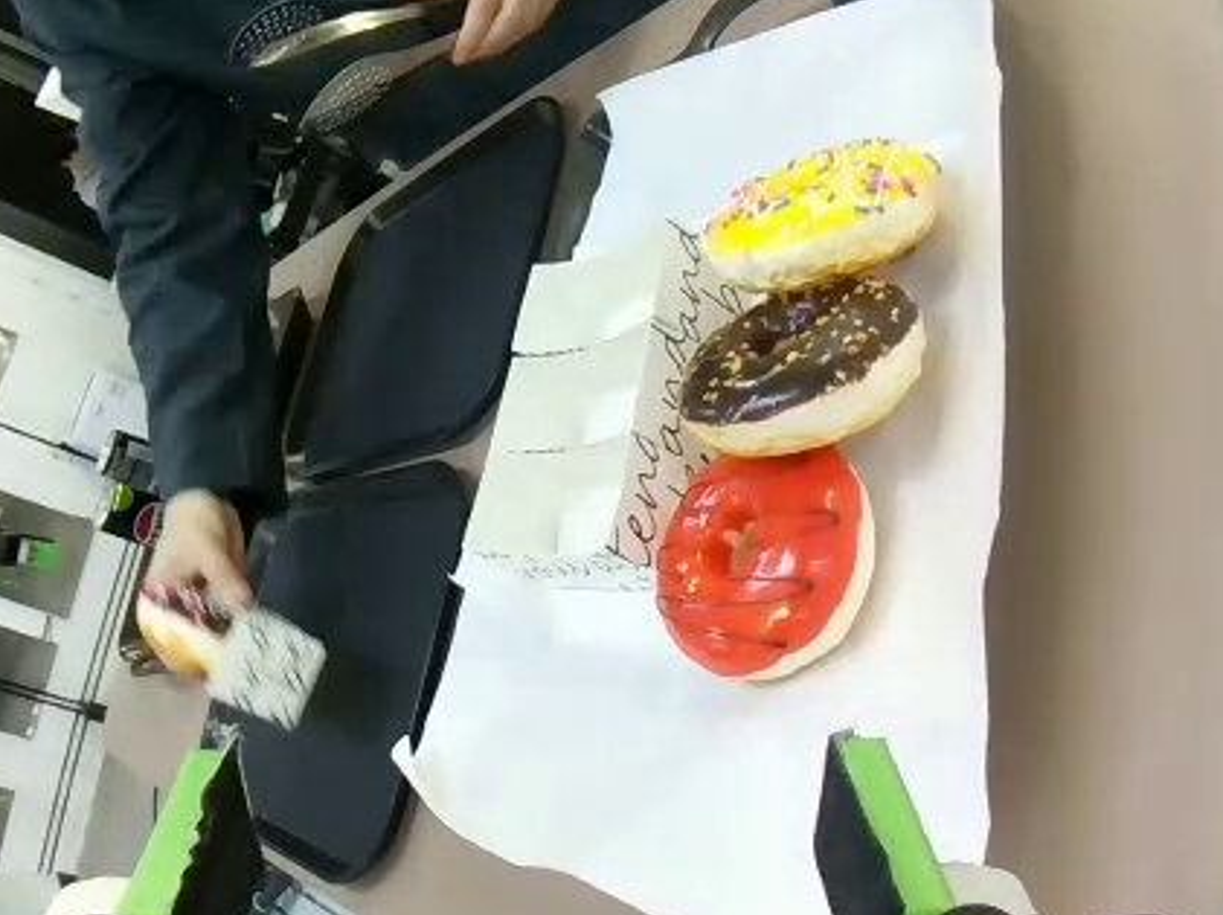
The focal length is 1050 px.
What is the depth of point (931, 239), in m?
0.370
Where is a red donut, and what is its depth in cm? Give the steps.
Location: (771, 541)
Edge pixels: (765, 460), (765, 678)
Span in the image = 678 - 460 = 218 px
True span ≈ 7.9 cm
Distance = focal length · true span / span in the image = 1050 · 7.9 / 218 = 38.1 cm
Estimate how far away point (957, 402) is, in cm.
33.3
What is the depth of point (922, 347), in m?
0.337
